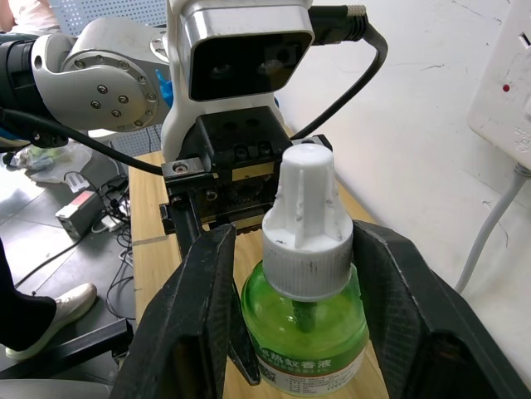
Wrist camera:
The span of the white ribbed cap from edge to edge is 2.6 centimeters.
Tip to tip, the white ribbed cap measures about 4.6 centimeters.
